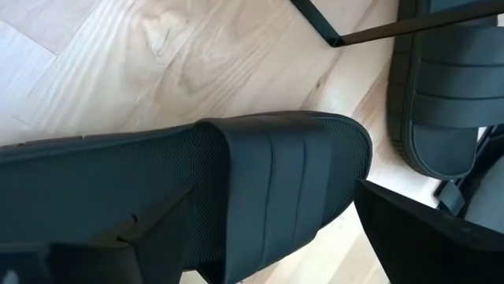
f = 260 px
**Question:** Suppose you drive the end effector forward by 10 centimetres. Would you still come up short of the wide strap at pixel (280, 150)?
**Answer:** No

